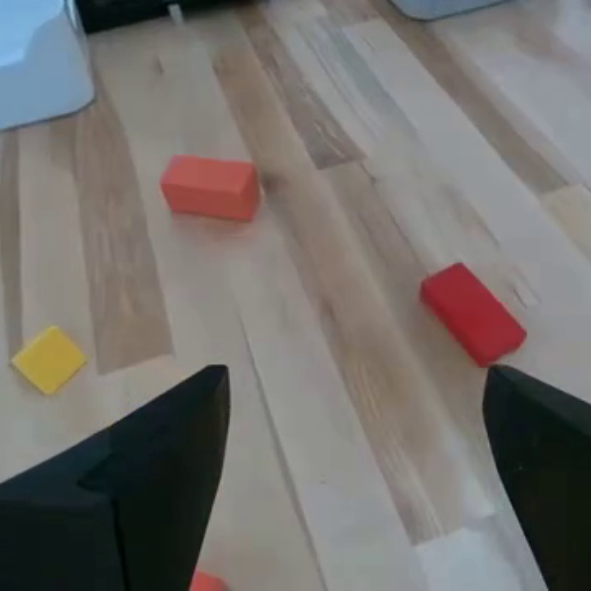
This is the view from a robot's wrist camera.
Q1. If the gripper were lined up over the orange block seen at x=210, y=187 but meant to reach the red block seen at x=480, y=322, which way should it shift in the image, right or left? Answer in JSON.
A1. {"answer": "right"}

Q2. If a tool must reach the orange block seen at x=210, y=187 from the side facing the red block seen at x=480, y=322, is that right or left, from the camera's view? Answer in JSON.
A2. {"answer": "right"}

